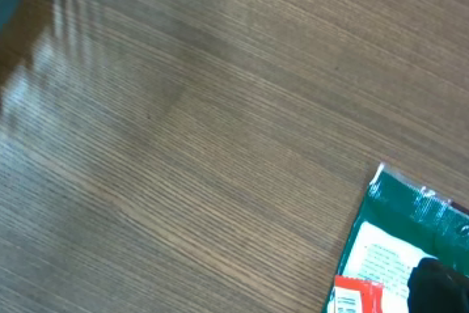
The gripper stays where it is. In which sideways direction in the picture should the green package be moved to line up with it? Left
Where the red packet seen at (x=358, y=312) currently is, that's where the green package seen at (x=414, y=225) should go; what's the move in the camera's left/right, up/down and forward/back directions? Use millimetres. Left 47 mm, down 52 mm and back 19 mm
